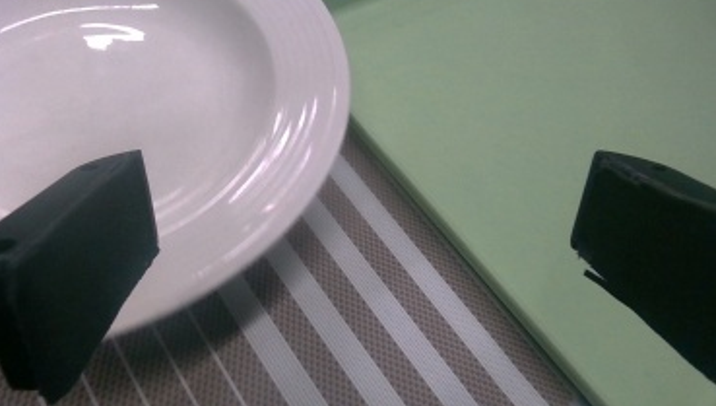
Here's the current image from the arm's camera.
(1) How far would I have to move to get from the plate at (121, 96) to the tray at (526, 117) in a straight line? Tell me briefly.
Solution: Approximately 20.3 centimeters.
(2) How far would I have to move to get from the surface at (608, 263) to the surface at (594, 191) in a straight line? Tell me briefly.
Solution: Approximately 1.4 centimeters.
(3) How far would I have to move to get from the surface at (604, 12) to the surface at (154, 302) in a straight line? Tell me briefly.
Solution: Approximately 32.1 centimeters.
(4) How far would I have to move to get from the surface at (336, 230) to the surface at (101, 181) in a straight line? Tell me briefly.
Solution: Approximately 11.7 centimeters.
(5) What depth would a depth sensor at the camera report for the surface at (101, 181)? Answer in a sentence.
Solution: It's about 6.9 centimeters away.
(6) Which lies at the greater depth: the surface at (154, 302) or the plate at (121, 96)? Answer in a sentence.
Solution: The plate at (121, 96) lies farther out.
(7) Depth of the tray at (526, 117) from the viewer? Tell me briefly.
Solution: Close to 23.2 centimeters.
